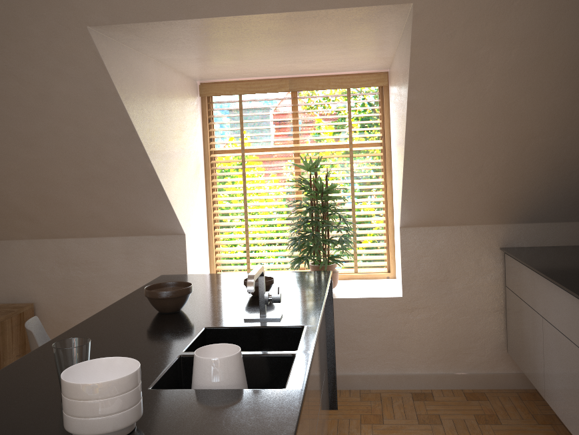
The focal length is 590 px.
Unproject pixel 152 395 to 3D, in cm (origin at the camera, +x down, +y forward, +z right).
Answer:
(49, 165, -38)

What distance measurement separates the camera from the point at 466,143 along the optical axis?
126 inches

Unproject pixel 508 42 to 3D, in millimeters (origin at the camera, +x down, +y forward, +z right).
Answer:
(-788, 2617, 988)

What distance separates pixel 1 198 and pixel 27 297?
0.83m

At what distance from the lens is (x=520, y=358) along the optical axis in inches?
140

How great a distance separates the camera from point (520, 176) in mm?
3409

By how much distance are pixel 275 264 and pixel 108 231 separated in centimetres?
132

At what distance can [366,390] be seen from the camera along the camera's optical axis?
3997 millimetres

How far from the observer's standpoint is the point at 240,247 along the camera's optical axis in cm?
464

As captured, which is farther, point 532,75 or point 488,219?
point 488,219

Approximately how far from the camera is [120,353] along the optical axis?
79.9 inches

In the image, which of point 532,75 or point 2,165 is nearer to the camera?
point 532,75

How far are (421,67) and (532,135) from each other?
0.80m

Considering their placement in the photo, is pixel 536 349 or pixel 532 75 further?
pixel 536 349

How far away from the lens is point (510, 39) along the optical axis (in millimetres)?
2605

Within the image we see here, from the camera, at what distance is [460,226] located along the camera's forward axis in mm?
3853

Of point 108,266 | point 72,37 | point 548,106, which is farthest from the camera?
point 108,266

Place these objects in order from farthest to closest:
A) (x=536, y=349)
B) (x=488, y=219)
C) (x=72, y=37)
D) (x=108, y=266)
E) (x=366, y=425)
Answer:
(x=108, y=266)
(x=488, y=219)
(x=366, y=425)
(x=536, y=349)
(x=72, y=37)

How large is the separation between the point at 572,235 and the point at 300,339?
2.47 metres

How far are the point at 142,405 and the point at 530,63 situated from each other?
224 centimetres

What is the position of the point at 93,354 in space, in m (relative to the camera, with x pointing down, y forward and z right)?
(0.46, 2.04, -0.66)

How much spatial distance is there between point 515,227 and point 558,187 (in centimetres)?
44

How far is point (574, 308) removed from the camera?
260 cm
